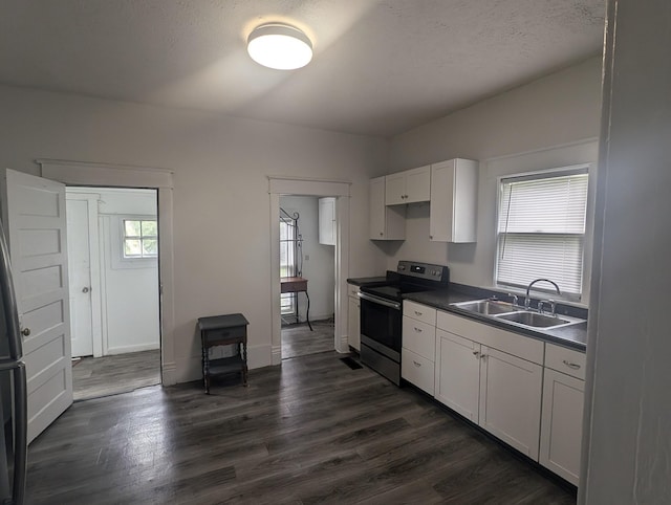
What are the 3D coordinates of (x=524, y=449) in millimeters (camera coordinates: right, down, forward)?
(1268, 1324, 2289)

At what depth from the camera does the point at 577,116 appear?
2490 mm

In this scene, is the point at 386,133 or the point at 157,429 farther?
the point at 386,133

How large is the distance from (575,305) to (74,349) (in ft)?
17.9

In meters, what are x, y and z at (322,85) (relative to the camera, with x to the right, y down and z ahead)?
(-0.11, -1.40, 2.86)

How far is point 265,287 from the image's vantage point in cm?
391

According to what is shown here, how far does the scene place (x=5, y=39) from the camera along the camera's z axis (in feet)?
7.07

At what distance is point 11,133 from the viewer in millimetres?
2852

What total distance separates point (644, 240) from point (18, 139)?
4020 mm

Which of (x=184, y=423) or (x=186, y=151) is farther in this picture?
(x=186, y=151)

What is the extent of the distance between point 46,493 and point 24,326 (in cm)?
112

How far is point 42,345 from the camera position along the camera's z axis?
2684 mm

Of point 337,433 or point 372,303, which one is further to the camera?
point 372,303

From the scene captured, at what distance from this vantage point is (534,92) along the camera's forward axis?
9.11ft

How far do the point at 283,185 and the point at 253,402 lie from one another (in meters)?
2.29

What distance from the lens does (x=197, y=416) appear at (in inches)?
115

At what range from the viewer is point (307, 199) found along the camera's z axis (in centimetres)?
602

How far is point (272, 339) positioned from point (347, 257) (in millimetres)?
1372

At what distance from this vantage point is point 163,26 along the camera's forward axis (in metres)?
2.03

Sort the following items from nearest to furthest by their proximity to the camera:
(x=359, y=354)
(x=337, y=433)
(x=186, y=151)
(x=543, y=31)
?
(x=543, y=31)
(x=337, y=433)
(x=186, y=151)
(x=359, y=354)

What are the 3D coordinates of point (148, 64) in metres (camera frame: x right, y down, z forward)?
(-1.36, -1.37, 2.48)

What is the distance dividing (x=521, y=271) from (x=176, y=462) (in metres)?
3.04

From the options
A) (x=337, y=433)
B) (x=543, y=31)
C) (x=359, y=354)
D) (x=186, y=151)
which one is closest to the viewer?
(x=543, y=31)
